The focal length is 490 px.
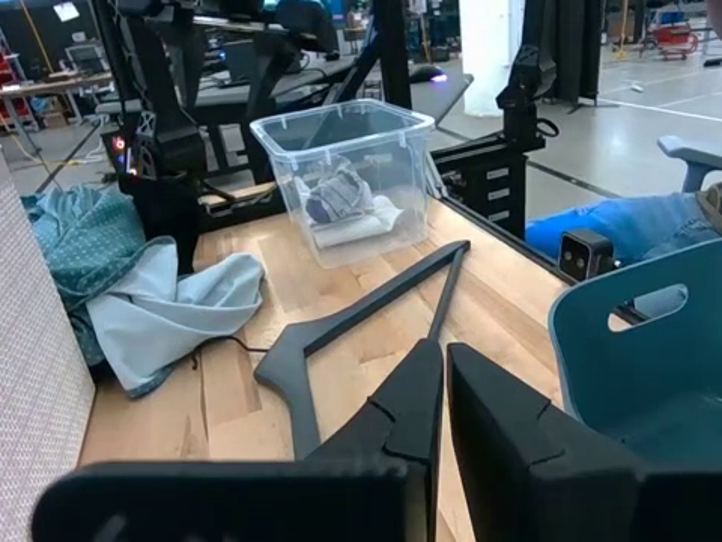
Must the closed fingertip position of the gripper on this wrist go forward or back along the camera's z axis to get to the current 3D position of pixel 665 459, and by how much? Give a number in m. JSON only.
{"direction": "forward", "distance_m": 0.195}

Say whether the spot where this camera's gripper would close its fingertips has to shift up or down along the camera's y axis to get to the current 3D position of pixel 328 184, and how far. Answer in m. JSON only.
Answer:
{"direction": "up", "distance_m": 0.116}

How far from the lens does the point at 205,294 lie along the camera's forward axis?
511 mm

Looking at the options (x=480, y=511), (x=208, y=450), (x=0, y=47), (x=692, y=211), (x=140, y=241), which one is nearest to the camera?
(x=480, y=511)

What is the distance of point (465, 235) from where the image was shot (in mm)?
628

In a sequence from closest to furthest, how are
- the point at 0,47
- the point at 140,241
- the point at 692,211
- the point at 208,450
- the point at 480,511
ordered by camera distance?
the point at 480,511, the point at 208,450, the point at 140,241, the point at 692,211, the point at 0,47

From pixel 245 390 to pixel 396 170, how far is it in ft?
0.962

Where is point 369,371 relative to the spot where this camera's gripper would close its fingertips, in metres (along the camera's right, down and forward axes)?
(-0.011, 0.069, 0.324)

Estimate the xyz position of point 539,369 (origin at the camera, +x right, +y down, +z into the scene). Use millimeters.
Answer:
(148, 82, 394)

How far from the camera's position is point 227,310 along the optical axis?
0.503 meters

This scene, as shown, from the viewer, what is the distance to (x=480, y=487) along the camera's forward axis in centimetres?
7.8

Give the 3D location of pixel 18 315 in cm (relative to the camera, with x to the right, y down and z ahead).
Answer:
(-21.9, 2.8, 32.7)

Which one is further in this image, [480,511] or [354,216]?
[354,216]

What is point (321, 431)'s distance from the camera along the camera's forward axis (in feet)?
1.247

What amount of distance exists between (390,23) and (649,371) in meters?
0.568

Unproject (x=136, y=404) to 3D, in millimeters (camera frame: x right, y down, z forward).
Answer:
(-199, 119, 446)

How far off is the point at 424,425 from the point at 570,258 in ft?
1.556

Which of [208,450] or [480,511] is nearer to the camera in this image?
[480,511]

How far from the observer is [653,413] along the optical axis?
0.333 meters

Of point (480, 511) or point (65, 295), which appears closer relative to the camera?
point (480, 511)

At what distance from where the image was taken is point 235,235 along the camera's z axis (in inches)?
29.66

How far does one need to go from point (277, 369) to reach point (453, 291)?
0.201m

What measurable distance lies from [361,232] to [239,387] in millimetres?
239

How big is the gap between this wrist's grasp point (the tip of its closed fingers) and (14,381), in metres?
0.301

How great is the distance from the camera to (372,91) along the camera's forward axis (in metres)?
0.737

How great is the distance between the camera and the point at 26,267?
349 mm

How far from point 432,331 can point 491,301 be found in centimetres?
7.7
